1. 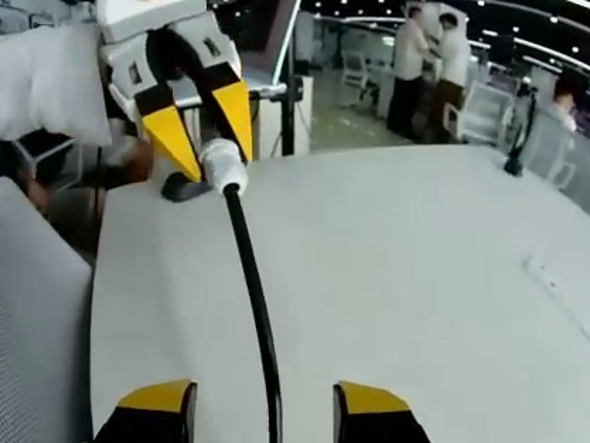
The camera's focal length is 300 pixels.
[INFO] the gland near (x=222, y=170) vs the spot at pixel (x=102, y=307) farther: The spot at pixel (x=102, y=307).
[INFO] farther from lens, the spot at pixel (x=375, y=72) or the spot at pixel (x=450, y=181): The spot at pixel (x=375, y=72).
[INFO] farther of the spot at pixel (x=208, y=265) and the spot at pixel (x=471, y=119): The spot at pixel (x=471, y=119).
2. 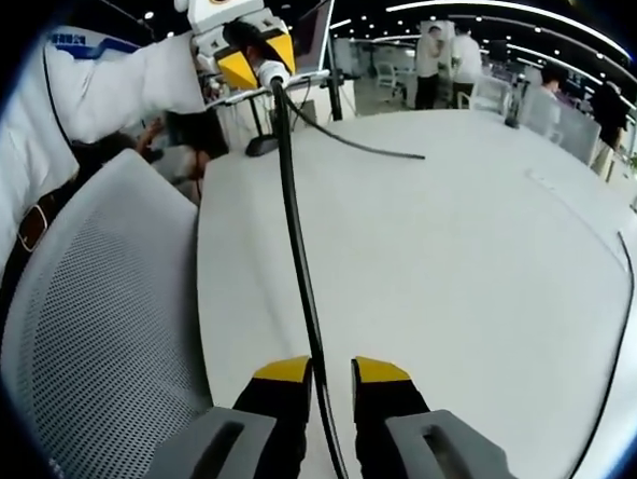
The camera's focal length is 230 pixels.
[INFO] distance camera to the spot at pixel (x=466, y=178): 12 inches.
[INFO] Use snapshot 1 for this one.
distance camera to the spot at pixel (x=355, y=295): 12 inches.
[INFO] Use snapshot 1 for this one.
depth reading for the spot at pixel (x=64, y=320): 9 inches.
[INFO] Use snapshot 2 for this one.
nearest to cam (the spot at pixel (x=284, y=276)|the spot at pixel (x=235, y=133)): The spot at pixel (x=284, y=276).
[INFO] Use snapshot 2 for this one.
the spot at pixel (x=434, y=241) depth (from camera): 9 inches.
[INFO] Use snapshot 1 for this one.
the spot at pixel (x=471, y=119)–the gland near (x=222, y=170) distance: 110 inches.
